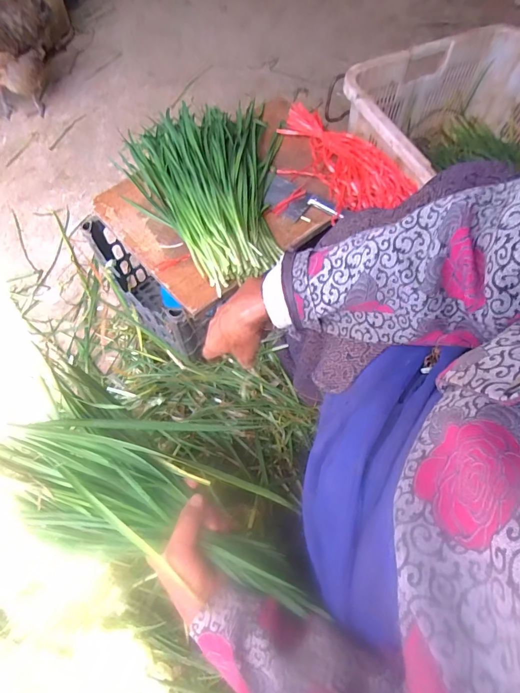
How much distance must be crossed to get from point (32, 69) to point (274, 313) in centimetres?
143.9

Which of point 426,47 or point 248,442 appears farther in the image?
point 426,47

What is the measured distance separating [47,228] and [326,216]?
86.4 cm

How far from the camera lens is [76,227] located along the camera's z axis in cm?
116.1

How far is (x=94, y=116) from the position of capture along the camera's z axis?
4.697 feet

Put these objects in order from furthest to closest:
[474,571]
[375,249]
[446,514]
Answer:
1. [375,249]
2. [446,514]
3. [474,571]

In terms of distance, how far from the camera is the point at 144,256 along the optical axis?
71.9 centimetres

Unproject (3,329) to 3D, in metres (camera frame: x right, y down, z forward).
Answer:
(-0.664, -0.045, 1.011)

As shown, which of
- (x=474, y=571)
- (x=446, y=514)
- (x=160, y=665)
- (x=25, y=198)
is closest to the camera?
(x=474, y=571)

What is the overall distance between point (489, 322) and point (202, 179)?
1.883 ft

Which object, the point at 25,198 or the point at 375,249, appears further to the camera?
the point at 25,198

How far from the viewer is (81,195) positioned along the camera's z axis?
1.23 m

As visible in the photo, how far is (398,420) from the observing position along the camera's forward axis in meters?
0.37

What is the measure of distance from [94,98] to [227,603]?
173.4cm

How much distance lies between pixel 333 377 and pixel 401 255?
15.6 centimetres

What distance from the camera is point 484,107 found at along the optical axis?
3.418ft

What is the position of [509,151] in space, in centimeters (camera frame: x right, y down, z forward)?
(67.2, -52.5, 105.0)

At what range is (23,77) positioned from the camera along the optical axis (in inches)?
49.52

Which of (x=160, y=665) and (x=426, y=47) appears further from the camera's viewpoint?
(x=426, y=47)

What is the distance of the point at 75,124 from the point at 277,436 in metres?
1.37

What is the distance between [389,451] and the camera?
358mm

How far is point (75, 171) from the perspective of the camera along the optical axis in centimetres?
128.5

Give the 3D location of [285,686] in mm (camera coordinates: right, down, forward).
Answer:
(20, 273, 313)
